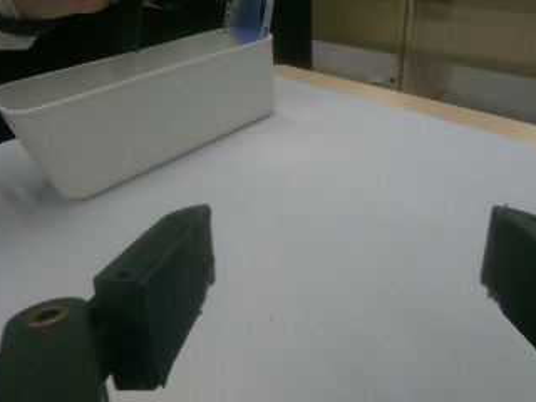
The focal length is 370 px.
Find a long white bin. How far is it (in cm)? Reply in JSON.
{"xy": [108, 116], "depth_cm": 32.4}
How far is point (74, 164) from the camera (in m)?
0.32
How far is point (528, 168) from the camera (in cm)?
35.0
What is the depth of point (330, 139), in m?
0.42
